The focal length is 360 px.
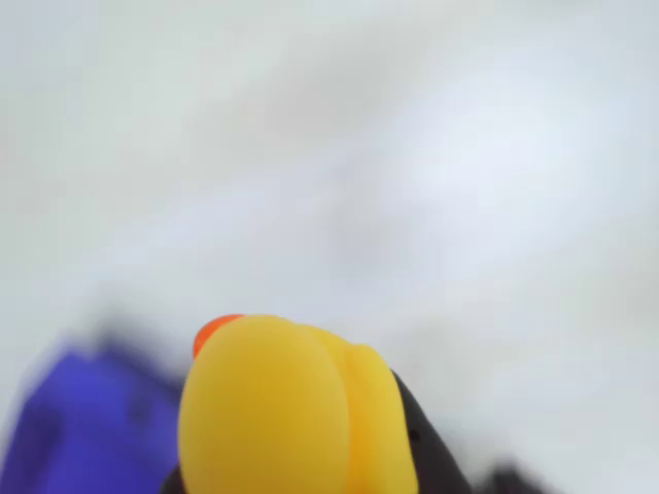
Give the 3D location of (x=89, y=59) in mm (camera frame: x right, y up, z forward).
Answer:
(-147, 147, 249)

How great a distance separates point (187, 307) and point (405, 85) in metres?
0.191

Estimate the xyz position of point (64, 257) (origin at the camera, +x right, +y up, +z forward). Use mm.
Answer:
(-168, 9, 255)

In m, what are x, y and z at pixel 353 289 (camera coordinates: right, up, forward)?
(0.032, -0.012, 0.217)

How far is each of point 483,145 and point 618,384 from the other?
0.482 ft

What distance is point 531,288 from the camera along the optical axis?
19.7 cm

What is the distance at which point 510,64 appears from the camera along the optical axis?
0.645ft

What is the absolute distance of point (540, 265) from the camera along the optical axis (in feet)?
0.643

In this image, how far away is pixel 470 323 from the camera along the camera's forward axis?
0.206 metres

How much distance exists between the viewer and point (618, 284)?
0.188 meters

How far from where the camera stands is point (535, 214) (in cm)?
19.5

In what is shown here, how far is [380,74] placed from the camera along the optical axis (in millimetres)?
210

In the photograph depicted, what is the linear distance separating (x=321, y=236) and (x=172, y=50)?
6.22 inches

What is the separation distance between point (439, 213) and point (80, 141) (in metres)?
0.244

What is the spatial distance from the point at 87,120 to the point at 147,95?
49 millimetres

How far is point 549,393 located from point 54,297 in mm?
322

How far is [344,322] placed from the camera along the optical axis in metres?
0.218

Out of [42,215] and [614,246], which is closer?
[614,246]

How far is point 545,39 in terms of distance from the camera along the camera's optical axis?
193 mm
